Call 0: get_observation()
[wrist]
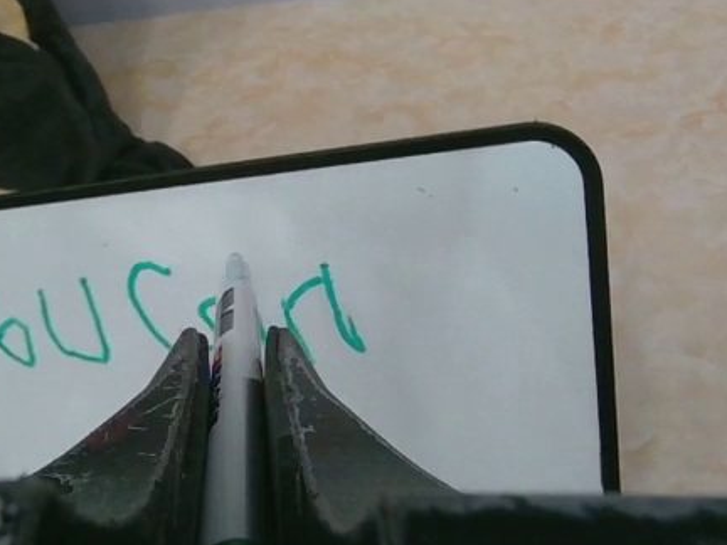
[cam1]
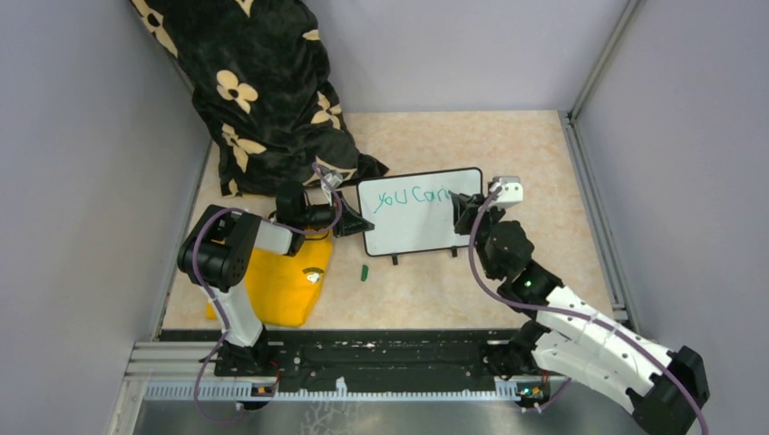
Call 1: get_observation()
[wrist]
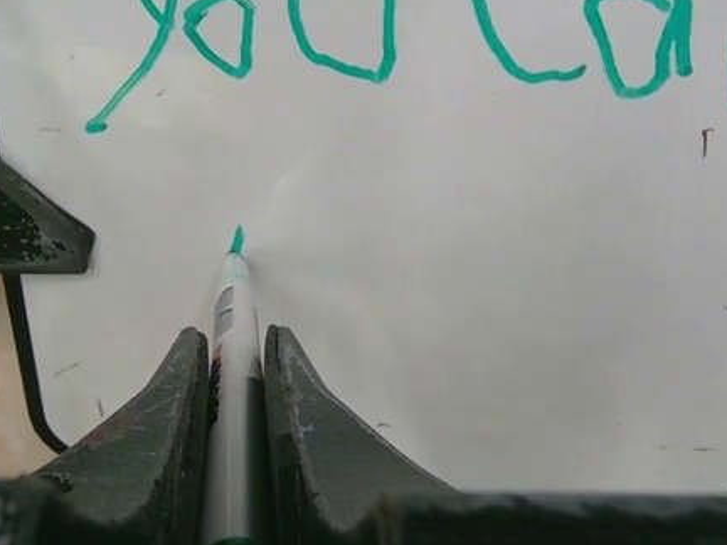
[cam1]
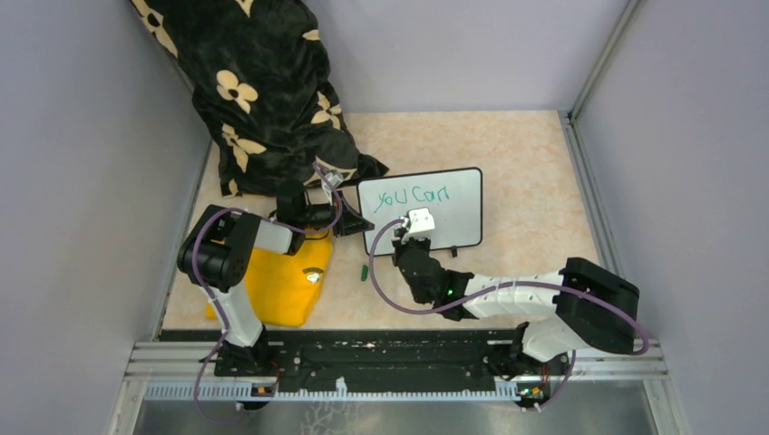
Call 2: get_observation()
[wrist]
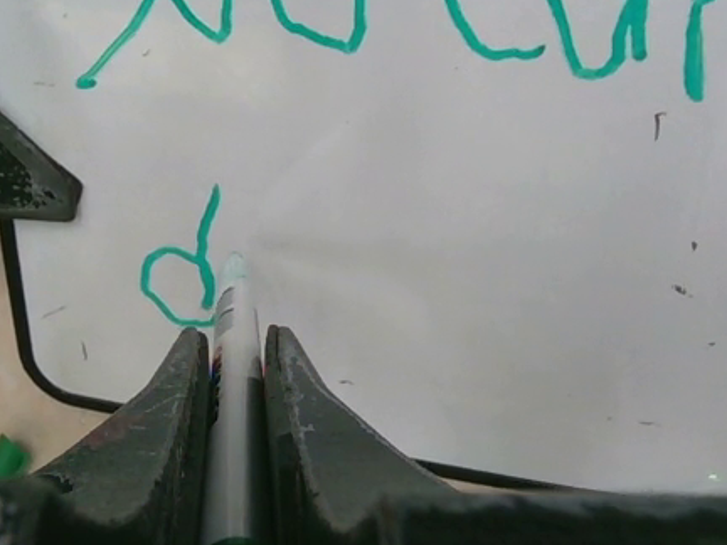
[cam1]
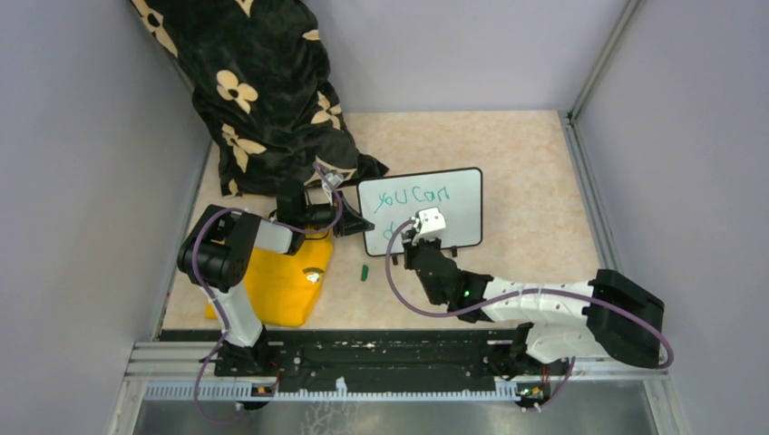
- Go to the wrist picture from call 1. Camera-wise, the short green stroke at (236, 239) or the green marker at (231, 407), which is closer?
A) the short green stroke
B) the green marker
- B
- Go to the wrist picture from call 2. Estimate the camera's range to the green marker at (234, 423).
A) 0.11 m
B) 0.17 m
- A
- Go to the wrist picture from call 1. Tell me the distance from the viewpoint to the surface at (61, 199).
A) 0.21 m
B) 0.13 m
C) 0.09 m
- A
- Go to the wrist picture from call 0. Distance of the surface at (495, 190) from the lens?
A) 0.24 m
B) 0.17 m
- A
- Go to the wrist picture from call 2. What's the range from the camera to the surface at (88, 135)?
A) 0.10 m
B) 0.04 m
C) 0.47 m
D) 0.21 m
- D
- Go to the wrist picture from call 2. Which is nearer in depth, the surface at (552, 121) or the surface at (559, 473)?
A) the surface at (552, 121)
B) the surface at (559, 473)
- A
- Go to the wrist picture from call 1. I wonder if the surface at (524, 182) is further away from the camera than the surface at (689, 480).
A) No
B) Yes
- A
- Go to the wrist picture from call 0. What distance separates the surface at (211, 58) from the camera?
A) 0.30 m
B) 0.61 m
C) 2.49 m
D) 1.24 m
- B
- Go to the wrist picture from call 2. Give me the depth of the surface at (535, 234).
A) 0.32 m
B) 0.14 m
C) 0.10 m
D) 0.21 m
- D
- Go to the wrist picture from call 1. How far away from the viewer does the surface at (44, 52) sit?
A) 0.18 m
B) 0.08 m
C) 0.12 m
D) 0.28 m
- A
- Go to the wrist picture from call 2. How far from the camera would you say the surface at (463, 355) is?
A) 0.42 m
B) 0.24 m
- B
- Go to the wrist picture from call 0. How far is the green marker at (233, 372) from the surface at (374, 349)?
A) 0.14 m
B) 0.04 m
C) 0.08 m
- A
